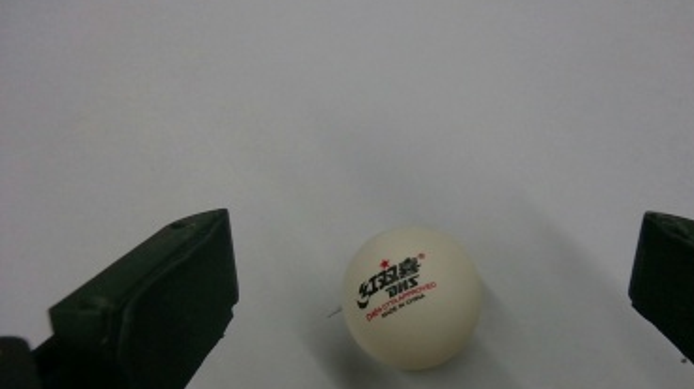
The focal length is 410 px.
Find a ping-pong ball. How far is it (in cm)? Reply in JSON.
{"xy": [410, 282], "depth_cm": 9.8}
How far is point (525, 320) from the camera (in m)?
0.137
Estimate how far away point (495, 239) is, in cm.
15.0
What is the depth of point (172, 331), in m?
0.065
